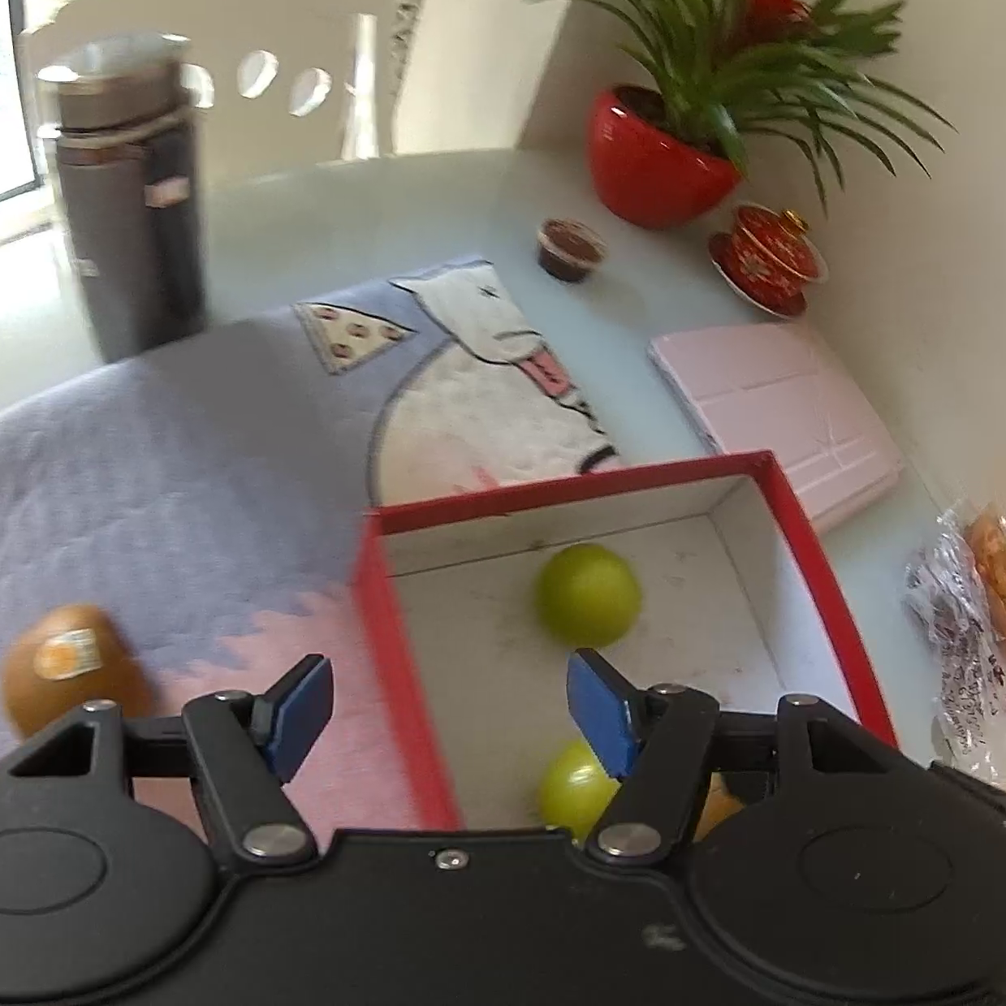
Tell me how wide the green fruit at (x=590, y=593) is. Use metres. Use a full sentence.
To grasp the green fruit at (x=590, y=593), the gripper must open about 0.049m.
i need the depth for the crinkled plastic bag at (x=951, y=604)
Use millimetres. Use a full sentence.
The z-distance from the camera to the crinkled plastic bag at (x=951, y=604) is 333mm.
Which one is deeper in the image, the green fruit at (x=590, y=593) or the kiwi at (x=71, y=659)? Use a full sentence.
As for the kiwi at (x=71, y=659) and the green fruit at (x=590, y=593), the farther away is the green fruit.
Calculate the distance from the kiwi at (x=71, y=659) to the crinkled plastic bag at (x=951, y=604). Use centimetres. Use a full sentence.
Between the kiwi at (x=71, y=659) and the crinkled plastic bag at (x=951, y=604), the distance is 53.5cm.
